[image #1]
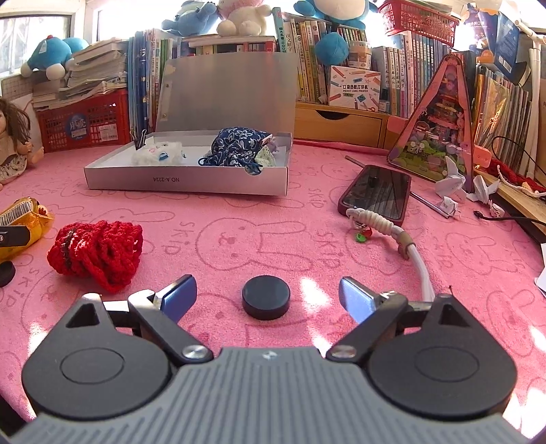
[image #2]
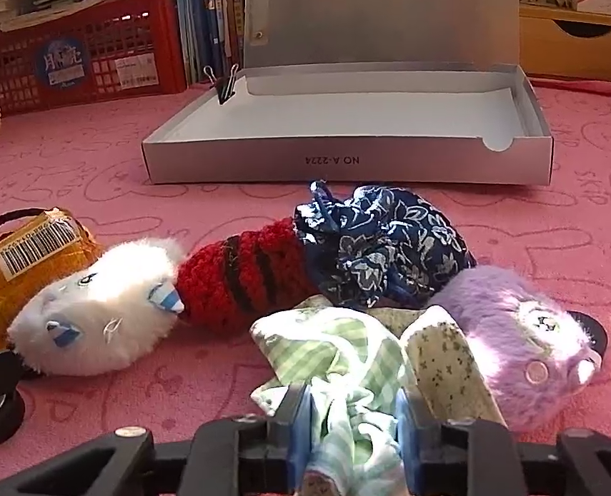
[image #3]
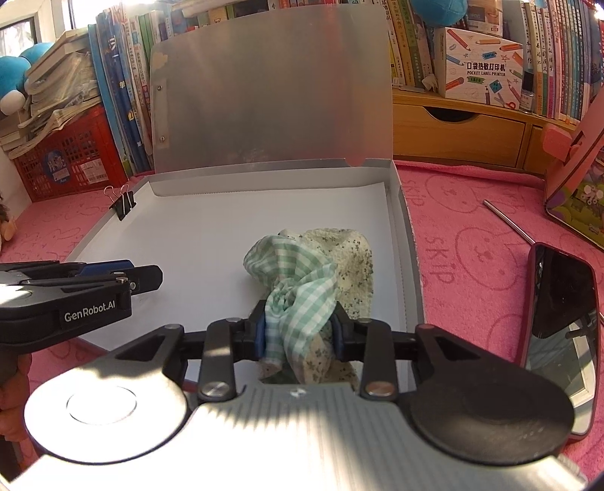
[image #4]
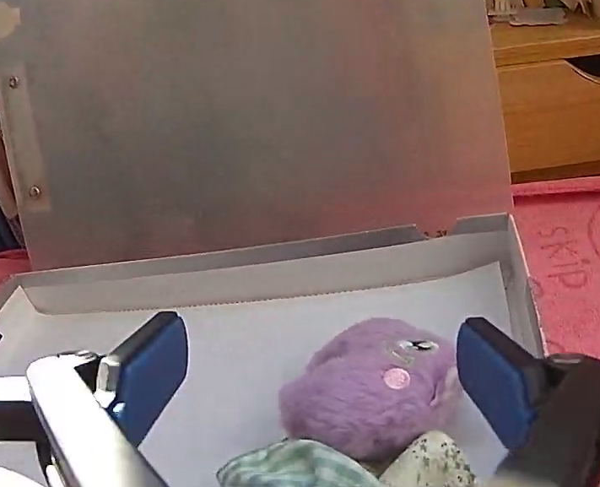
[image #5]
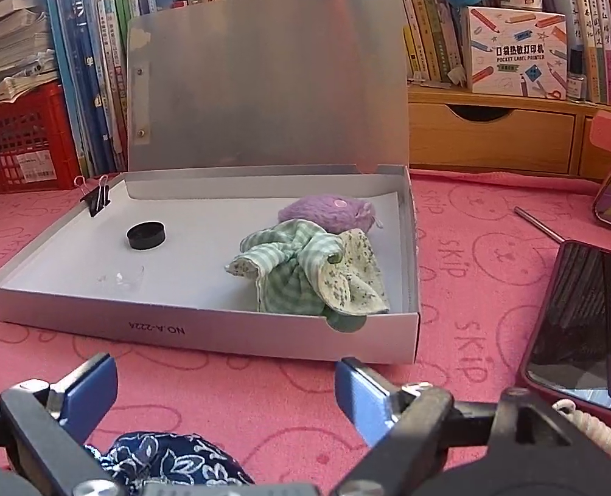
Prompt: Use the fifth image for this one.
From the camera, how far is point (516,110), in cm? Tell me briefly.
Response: It's roughly 44.4 cm from the lens.

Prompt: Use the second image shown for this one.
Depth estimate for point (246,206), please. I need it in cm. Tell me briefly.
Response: It's about 36.2 cm away.

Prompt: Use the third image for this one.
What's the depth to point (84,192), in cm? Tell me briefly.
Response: About 41.2 cm from the camera.

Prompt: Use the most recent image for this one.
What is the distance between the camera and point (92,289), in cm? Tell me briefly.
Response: It's about 32.3 cm away.

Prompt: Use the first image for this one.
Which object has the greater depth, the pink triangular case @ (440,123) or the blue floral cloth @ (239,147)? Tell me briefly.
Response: The pink triangular case, by depth.

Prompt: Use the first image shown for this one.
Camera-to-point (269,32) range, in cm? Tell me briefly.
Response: 51.0 cm.

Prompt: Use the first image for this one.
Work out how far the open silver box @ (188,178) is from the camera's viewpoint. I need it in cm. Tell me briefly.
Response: 28.9 cm, roughly.

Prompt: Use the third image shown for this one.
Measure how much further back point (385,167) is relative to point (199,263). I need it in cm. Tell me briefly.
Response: About 3.5 cm further away.

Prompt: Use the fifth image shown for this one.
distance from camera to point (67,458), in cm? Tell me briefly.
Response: It's about 5.9 cm away.

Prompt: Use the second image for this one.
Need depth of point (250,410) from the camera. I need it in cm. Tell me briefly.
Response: Maybe 21.2 cm.

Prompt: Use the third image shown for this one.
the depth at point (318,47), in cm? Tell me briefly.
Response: Close to 26.6 cm.

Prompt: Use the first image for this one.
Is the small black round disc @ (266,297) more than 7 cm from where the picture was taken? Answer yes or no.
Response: Yes.

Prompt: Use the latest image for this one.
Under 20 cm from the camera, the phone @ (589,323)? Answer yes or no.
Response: No.

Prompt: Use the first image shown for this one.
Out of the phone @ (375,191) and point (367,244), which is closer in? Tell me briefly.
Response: Point (367,244) is closer.

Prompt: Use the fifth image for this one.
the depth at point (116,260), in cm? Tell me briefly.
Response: 35.9 cm from the camera.

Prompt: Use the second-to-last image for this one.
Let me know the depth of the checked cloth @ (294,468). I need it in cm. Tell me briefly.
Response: I'd say 19.5 cm.

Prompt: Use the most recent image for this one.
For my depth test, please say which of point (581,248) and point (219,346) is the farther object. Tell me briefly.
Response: Point (581,248).

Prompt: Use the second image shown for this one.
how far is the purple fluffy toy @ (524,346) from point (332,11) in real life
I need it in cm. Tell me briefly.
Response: It comes to 50.7 cm.

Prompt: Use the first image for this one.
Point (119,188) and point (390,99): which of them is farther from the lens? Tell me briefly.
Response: Probably point (390,99).

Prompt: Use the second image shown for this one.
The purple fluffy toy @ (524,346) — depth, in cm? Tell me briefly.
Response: The camera is 18.0 cm from the purple fluffy toy @ (524,346).

